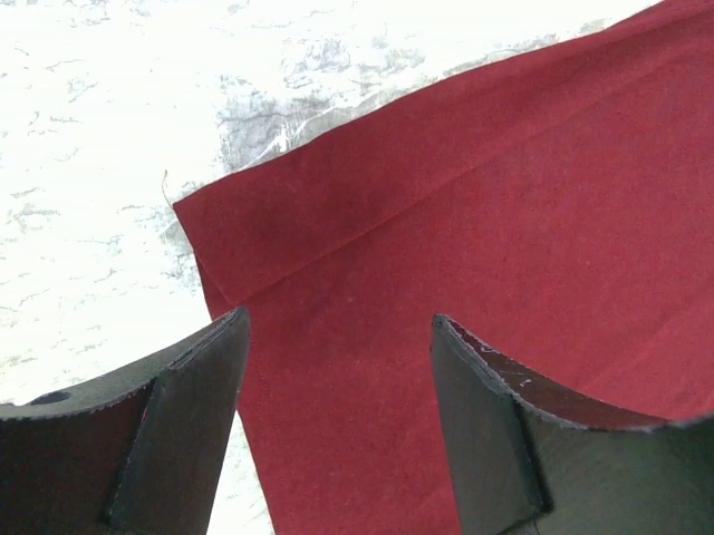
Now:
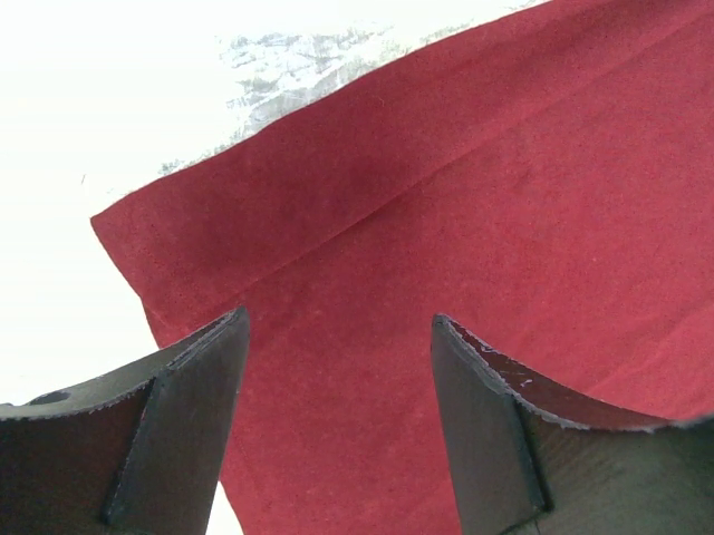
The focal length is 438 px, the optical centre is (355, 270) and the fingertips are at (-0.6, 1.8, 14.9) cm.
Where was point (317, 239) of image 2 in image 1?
[356, 231]
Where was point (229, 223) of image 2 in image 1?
[285, 213]
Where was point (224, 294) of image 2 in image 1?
[275, 276]
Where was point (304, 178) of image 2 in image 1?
[348, 179]
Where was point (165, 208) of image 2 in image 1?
[235, 198]
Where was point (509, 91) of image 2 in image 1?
[515, 116]
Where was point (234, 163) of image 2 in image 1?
[292, 164]
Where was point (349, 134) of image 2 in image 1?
[386, 144]
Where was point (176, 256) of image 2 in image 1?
[241, 239]
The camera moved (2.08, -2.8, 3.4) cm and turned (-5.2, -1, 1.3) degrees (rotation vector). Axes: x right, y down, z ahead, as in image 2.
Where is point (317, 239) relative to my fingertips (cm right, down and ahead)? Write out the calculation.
In image 1: (356, 231)
Lens distortion: small
Corrected for the turn = (356, 231) rotated by (5.2, 1, -1.3) degrees = (362, 190)
Shift in y = 190 − 239 = -49 px
Pixels from centre = 190 − 270 = -80 px
Depth = (focal length × move down − pixels from centre × move ahead) ÷ shift = (438 × (-2.8) − (-80) × 3.4) ÷ (-49) = (-1226.4 − (-272)) ÷ (-49) = -954.4 ÷ (-49) = 19.5 cm
Right of the camera = (x − centre x) × depth ÷ focal length = (317 − 355) × 19.5 ÷ 438 = -1.7 cm
Down from the camera = (y − centre y) × depth ÷ focal length = (239 − 270) × 19.5 ÷ 438 = -1.4 cm
From the fingertips = (right, down, depth) − fingertips = (-1.7, -1.4, 19.5) − (-0.6, 1.8, 14.9) = (-1.1, -3.2, 4.6) cm
If I closed now, would that point be between the fingertips? no
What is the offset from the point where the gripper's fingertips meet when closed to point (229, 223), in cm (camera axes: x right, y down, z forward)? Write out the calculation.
In image 1: (285, 213)
Lens distortion: small
Corrected for the turn = (285, 213) rotated by (5.2, 1, -1.3) degrees = (290, 174)
Shift in x = 290 − 229 = 61 px
Pixels from centre = 290 − 355 = -65 px
Depth = (focal length × move right − pixels from centre × move ahead) ÷ shift = (438 × 2.08 − (-65) × 3.4) ÷ 61 = (911.04 − (-221)) ÷ 61 = 1132.04 ÷ 61 = 18.6 cm
Right of the camera = (x − centre x) × depth ÷ focal length = (229 − 355) × 18.6 ÷ 438 = -5.4 cm
Down from the camera = (y − centre y) × depth ÷ focal length = (223 − 270) × 18.6 ÷ 438 = -2.0 cm
From the fingertips = (right, down, depth) − fingertips = (-5.4, -2.0, 18.6) − (-0.6, 1.8, 14.9) = (-4.8, -3.8, 3.7) cm
If I closed now, would that point be between the fingertips? no
